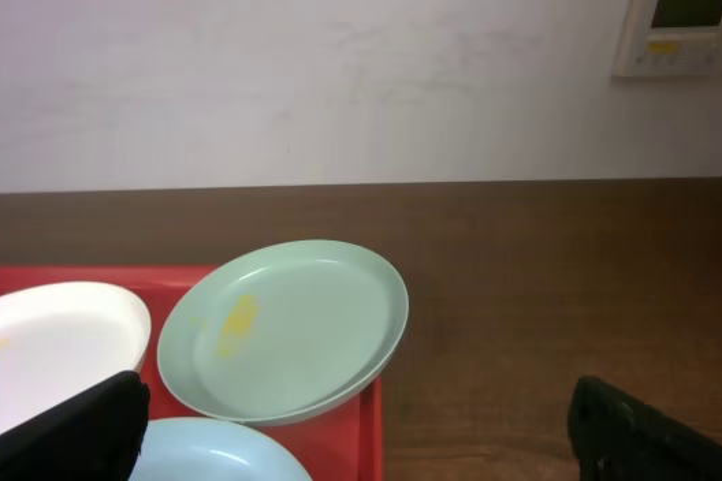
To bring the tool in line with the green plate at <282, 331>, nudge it left.
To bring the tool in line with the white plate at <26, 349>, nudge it left.
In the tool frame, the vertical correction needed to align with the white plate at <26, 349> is 0.155 metres down.
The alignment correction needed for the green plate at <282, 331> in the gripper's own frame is 0.059 metres left and 0.144 metres down.
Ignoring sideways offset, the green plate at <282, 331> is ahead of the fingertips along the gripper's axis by 0.213 metres.
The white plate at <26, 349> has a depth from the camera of 0.346 metres.
